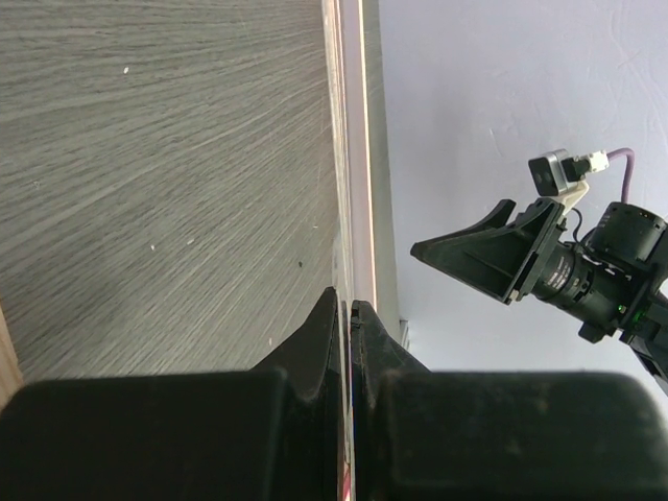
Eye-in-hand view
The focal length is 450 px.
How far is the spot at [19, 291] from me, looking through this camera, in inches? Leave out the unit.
4.5

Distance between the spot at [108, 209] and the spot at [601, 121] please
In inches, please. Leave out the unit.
22.7

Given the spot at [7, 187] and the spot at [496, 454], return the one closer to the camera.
spot at [496, 454]

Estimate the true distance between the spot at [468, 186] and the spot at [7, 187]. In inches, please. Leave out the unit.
22.5

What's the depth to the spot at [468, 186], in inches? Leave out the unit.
24.1

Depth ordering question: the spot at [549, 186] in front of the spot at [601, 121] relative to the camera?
yep

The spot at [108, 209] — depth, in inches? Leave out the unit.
5.5

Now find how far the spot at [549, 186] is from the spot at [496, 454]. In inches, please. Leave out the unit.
18.0

